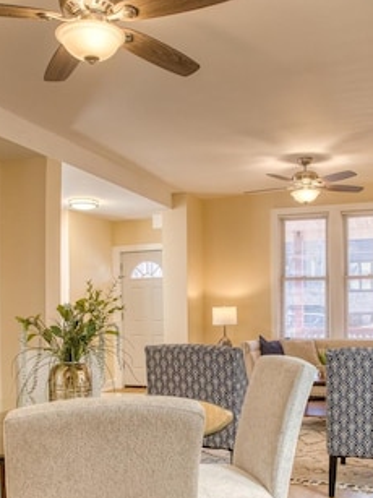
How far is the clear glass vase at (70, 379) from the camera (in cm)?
222.9
